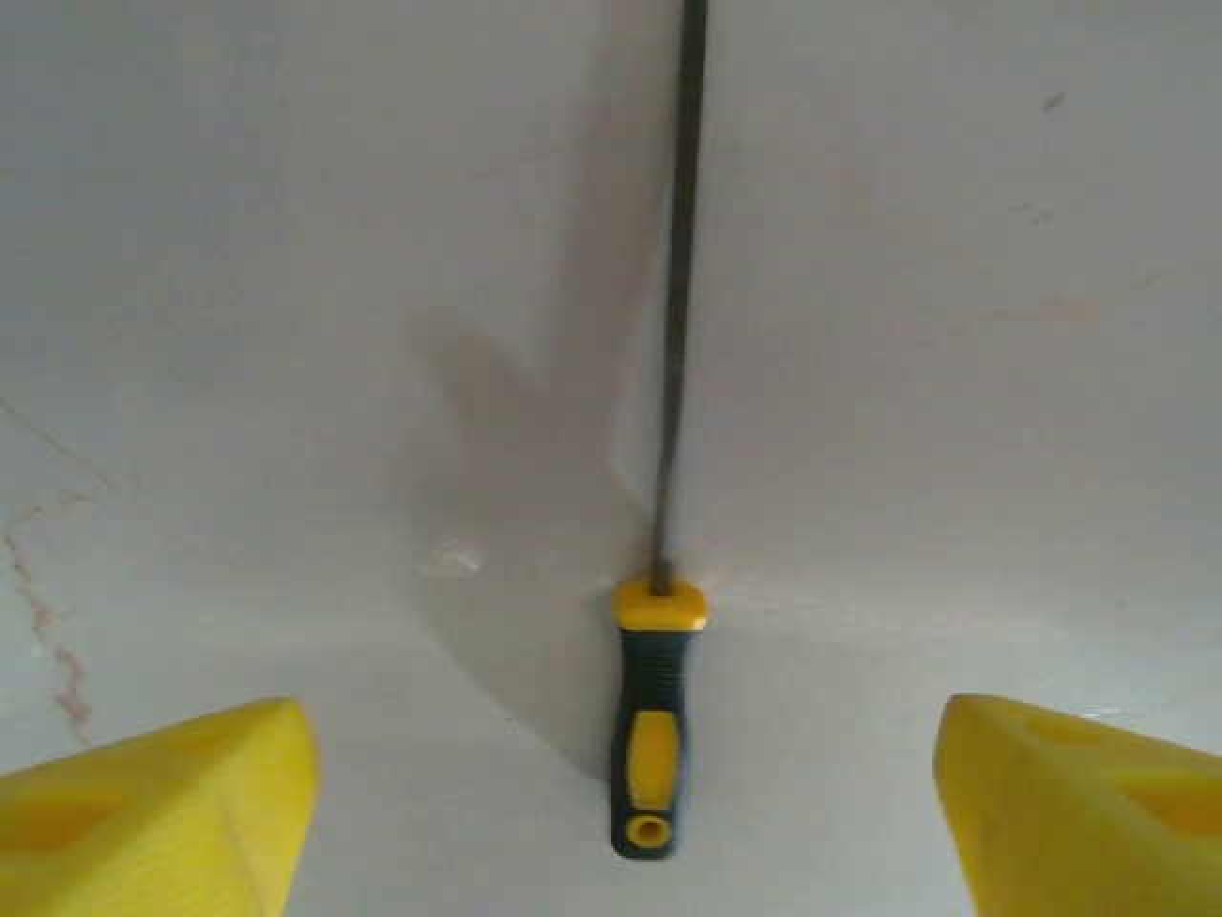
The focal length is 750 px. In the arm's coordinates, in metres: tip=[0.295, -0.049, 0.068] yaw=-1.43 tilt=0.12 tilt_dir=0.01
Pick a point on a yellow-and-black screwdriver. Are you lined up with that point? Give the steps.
Yellow-and-black screwdriver: at (648, 734)
Going straight down, the gripper lands at: (619, 553)
Offset right in the image ≈ 0.005 m
Offset up in the image ≈ -0.032 m
Image right, in the arm's axes = (cos(yaw), sin(yaw)) = (cos(-1.43), sin(-1.43)) = (0.140, -0.990)
Image up, in the arm's axes = (-sin(yaw), cos(yaw)) = (0.990, 0.140)
Move = offset right × image right + offset up × image up = 0.005 × (0.140, -0.990) + (-0.032) × (0.990, 0.140) = (-0.031, -0.009) m
Goal = tip + move = (0.295, -0.049) + (-0.031, -0.009) = (0.264, -0.058) m
Distance to move = √((-0.031)² + (-0.009)²) = 0.032 m
Lined up (within 0.02 m)? 0.032 ≥ 0.02, so no
